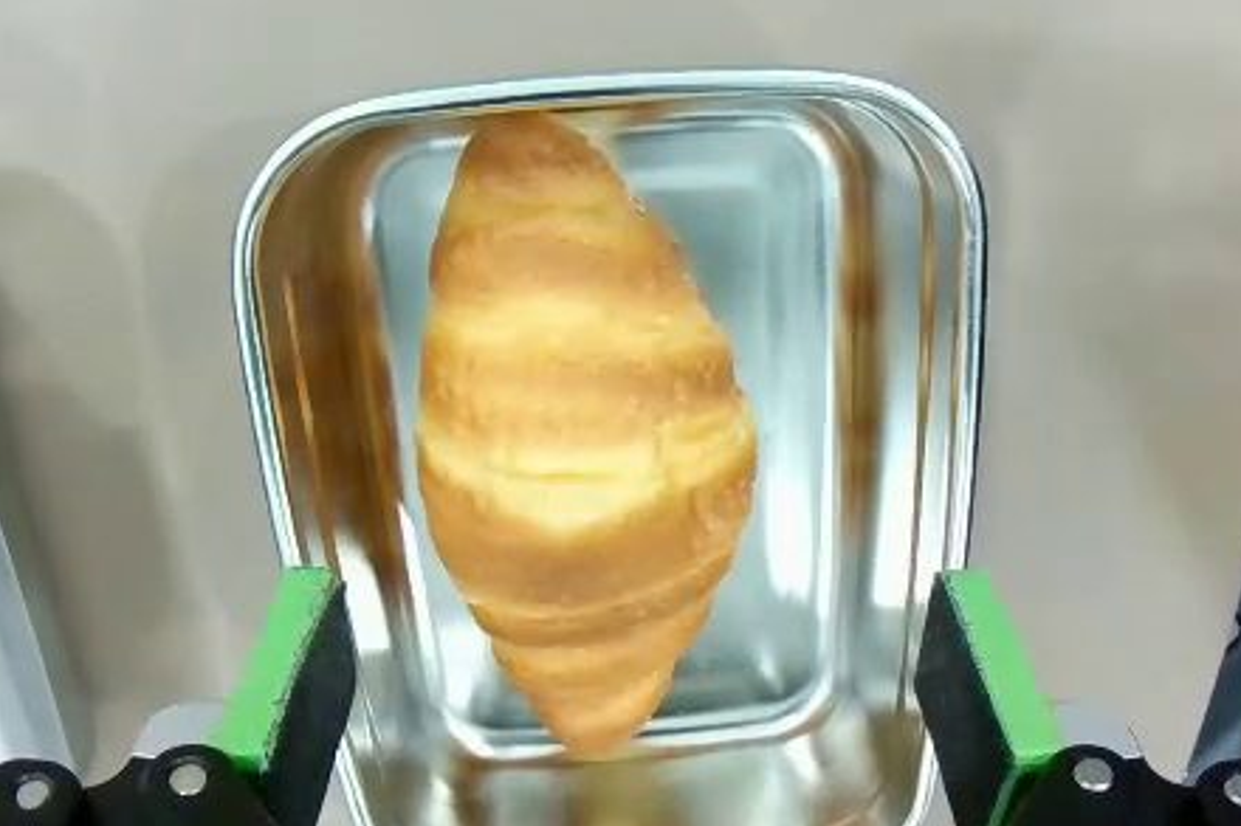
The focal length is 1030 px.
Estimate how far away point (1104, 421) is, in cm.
24.1
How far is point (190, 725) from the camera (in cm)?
10.0
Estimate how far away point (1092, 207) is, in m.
0.225
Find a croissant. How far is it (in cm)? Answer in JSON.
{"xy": [579, 424], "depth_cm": 18.2}
